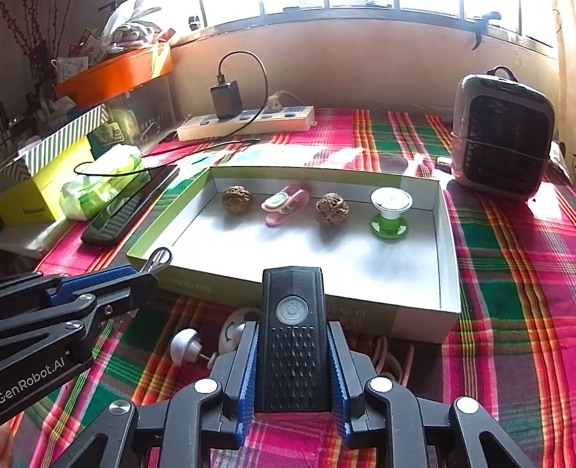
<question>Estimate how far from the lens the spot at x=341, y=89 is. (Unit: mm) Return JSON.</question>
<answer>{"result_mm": 542}</answer>
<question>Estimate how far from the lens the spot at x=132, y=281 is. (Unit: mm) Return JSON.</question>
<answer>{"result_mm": 135}</answer>
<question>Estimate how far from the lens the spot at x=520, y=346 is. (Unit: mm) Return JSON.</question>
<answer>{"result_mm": 140}</answer>
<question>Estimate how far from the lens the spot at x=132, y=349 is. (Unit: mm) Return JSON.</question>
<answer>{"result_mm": 181}</answer>
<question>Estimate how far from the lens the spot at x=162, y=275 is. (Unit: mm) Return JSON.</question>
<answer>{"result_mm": 202}</answer>
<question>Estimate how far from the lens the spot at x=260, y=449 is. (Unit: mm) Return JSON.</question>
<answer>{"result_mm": 123}</answer>
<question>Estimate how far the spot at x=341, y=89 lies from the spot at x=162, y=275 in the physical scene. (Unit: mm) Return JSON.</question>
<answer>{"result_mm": 518}</answer>
